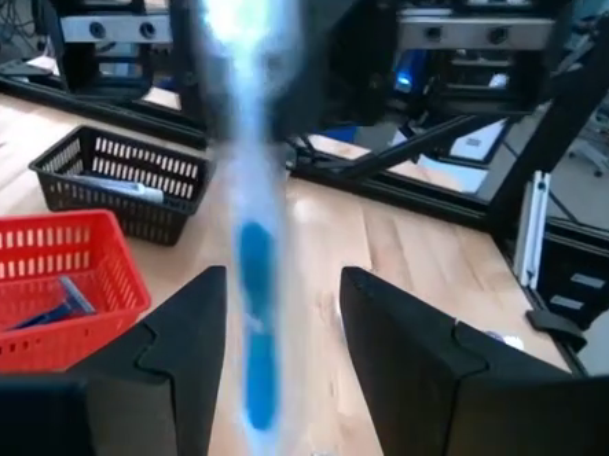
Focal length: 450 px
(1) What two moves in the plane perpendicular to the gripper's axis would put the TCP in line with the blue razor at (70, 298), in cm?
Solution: The alignment correction needed for the blue razor at (70, 298) in the gripper frame is 14.1 cm left and 11.7 cm down.
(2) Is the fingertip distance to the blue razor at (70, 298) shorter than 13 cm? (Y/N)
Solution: N.
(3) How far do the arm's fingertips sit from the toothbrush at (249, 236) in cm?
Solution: Straight-line range from the fingertips to the toothbrush at (249, 236): 1.8 cm.
